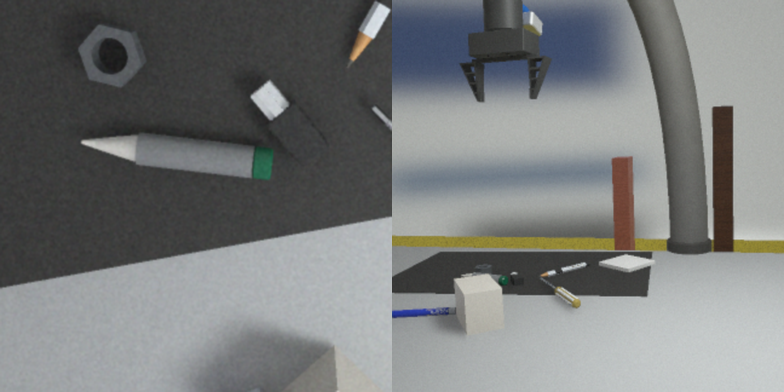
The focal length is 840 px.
The point at (192, 38) has a depth from the camera of 16 in.
The distance from the camera to the point at (296, 376) comes out to 18 in.
The camera sees the point at (296, 8) at a depth of 16 in.
The range from the camera to the marker at (189, 155) is 16 in.
The point at (251, 343) lies at a distance from the marker at (189, 155) of about 4 in.
In camera coordinates, the nut at (95, 63) has a depth of 16 in.
As the crow flies, the nut at (95, 63) to the point at (192, 38) is 2 in.
